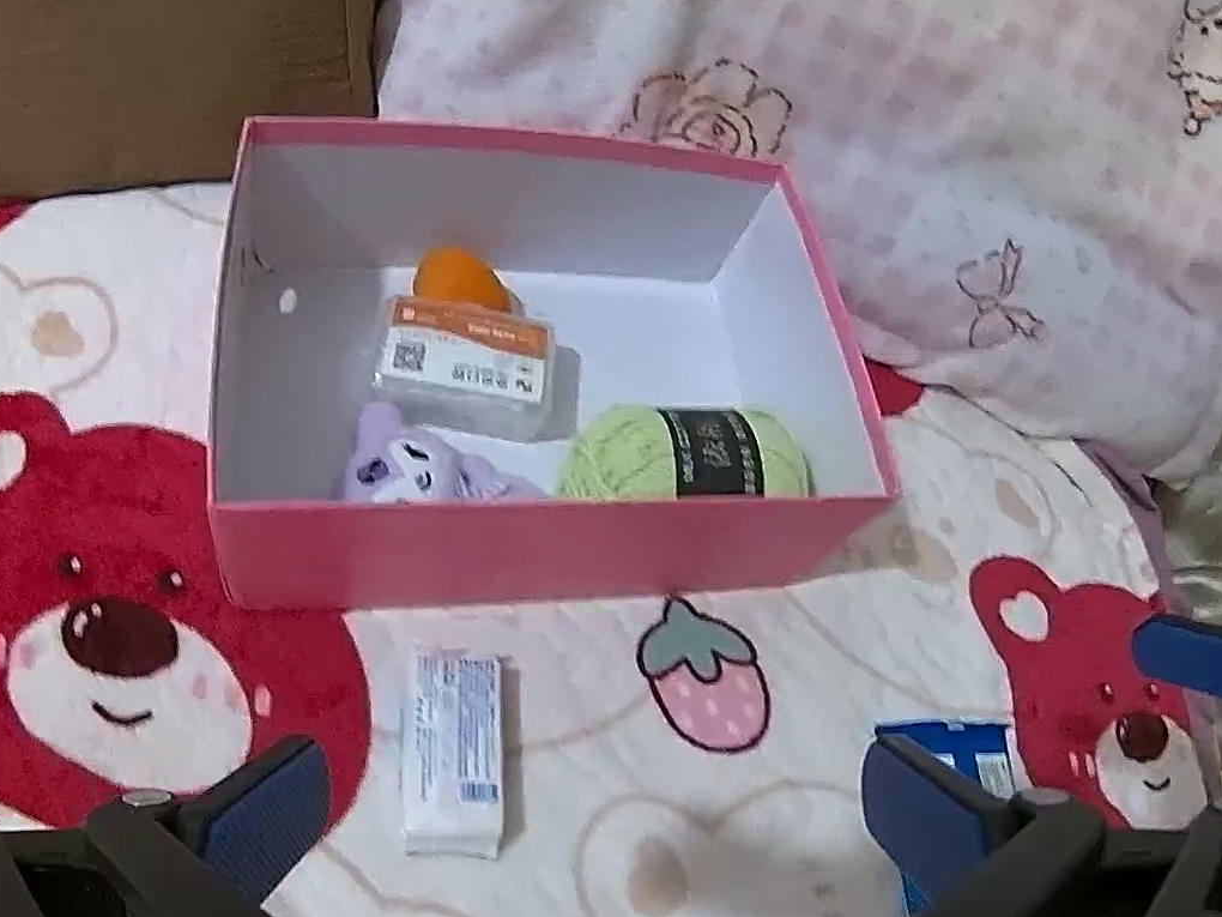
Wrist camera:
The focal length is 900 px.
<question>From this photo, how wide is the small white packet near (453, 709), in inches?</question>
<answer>The small white packet near (453, 709): about 1.7 inches.</answer>
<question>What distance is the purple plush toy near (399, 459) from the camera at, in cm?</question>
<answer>Roughly 40.9 centimeters.</answer>
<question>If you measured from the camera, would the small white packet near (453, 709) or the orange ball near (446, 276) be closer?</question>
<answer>That's the small white packet.</answer>
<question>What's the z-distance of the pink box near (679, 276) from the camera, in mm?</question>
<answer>Its depth is about 539 millimeters.</answer>
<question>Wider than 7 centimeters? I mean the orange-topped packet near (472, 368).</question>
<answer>yes</answer>
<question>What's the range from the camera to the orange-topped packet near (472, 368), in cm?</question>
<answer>About 44.1 centimeters.</answer>
